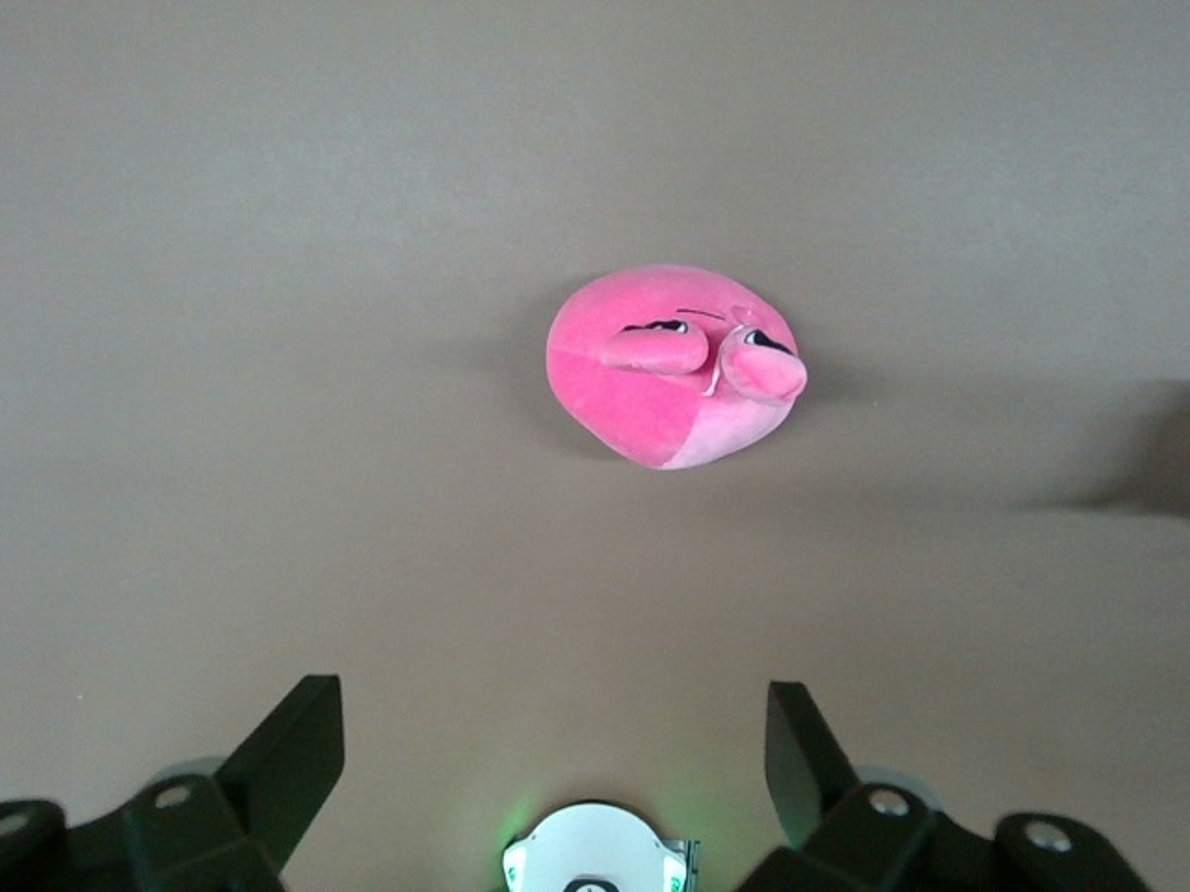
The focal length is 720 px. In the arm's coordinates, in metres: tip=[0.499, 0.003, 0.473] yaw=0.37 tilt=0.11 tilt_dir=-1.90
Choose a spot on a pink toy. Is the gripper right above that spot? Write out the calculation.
Pink toy: at (672, 361)
Going straight down, the gripper lands at: (621, 453)
Offset right in the image ≈ 0.035 m
Offset up in the image ≈ 0.070 m
Image right, in the arm's axes = (cos(yaw), sin(yaw)) = (cos(0.37), sin(0.37)) = (0.932, 0.362)
Image up, in the arm's axes = (-sin(yaw), cos(yaw)) = (-0.362, 0.932)
Move = offset right × image right + offset up × image up = 0.035 × (0.932, 0.362) + 0.070 × (-0.362, 0.932) = (0.007, 0.078) m
New position = tip + move = (0.499, 0.003) + (0.007, 0.078) = (0.506, 0.081) m
Length of the move = √(0.007² + 0.078²) = 0.078 m
Lined up (within 0.02 m)? 0.078 ≥ 0.02, so no
